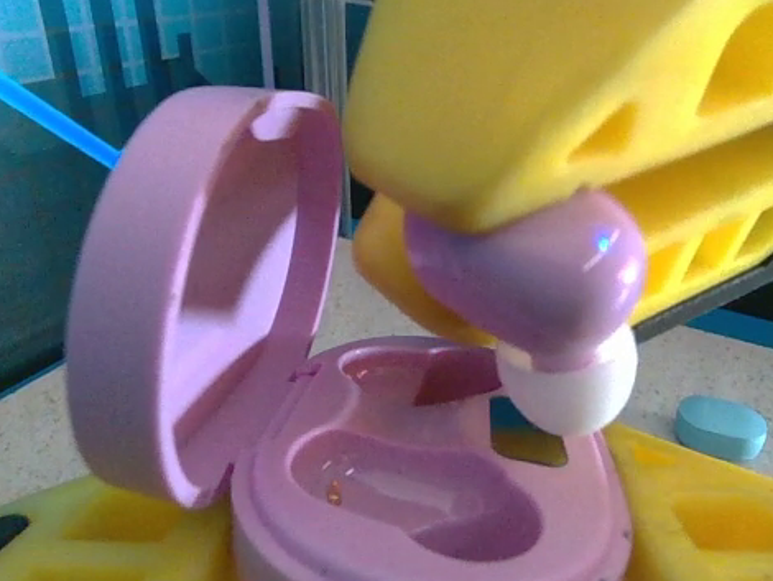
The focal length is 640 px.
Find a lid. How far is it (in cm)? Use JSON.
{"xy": [236, 338], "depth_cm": 7.8}
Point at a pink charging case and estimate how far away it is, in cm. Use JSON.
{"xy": [379, 502], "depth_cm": 6.1}
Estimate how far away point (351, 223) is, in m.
0.84
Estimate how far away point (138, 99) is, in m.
0.59
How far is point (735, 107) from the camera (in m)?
0.05
